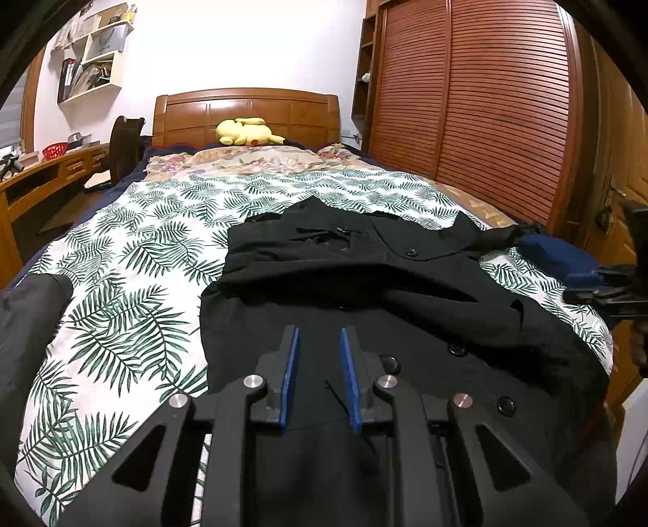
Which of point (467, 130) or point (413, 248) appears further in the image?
point (467, 130)

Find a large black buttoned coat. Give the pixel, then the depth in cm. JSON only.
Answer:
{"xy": [364, 283], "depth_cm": 28.6}

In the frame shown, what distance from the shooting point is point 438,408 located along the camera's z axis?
67 millimetres

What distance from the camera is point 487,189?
845 mm

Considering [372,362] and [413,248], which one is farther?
[413,248]

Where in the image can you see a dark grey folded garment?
(32, 316)

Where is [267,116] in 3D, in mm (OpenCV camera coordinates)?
(-393, -1127, 1541)

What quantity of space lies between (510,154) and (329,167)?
84.3cm

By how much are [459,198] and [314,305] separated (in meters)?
0.722

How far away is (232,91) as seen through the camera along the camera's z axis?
139.6 centimetres

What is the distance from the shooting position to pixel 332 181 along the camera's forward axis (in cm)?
85.4

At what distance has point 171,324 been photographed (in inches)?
9.51

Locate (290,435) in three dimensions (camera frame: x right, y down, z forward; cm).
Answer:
(-2.1, 11.0, 13.8)

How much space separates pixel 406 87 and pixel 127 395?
1702 millimetres

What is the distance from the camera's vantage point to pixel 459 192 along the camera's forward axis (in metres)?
0.775

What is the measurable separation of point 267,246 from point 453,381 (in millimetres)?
299

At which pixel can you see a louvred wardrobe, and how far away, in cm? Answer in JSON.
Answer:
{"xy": [486, 101], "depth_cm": 70.4}

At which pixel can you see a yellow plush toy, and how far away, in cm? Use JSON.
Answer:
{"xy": [247, 132], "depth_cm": 138.8}

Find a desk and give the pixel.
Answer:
[48,170]

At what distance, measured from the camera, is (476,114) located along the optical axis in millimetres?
777

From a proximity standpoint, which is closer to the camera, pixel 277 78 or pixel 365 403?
pixel 365 403

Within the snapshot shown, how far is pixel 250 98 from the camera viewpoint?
1.457 meters

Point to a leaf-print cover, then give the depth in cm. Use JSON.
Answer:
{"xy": [141, 264], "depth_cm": 32.4}
